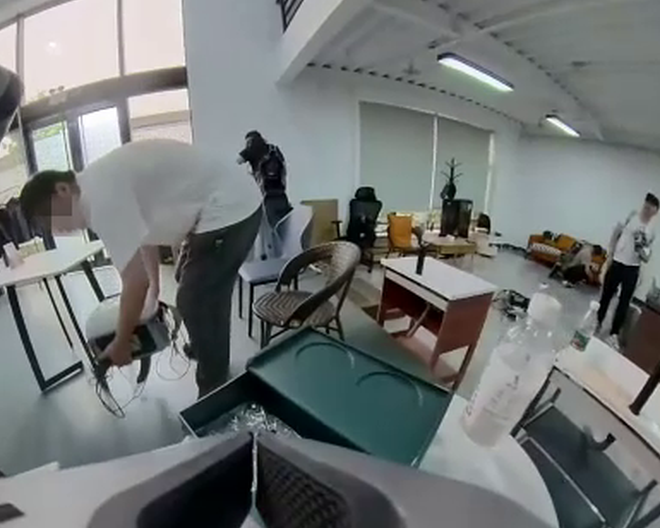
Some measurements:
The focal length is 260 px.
- Where in the image do you see a green box, and how far from the camera (in feet)?
= (354,390), 1 foot
